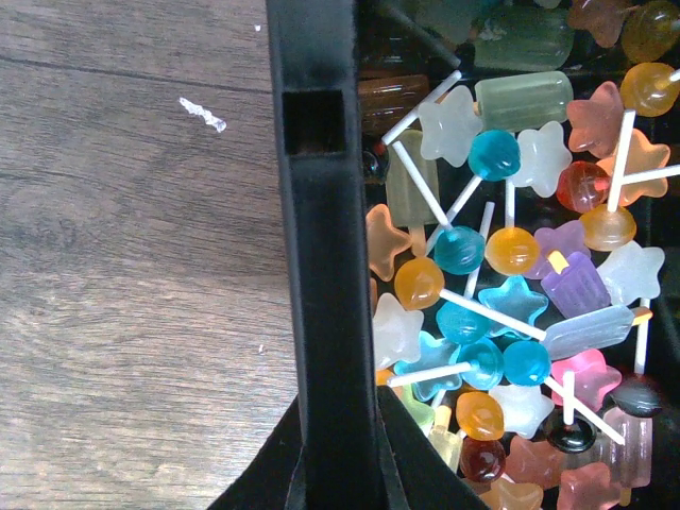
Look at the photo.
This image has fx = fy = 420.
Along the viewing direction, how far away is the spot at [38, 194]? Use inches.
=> Roughly 5 in.
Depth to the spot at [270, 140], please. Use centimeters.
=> Roughly 12 cm.
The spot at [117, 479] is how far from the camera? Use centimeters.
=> Roughly 13 cm.
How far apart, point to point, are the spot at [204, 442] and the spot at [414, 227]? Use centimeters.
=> Roughly 10 cm.
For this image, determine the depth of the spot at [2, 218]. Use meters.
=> Roughly 0.12 m.
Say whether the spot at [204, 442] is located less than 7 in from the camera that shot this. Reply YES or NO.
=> YES.
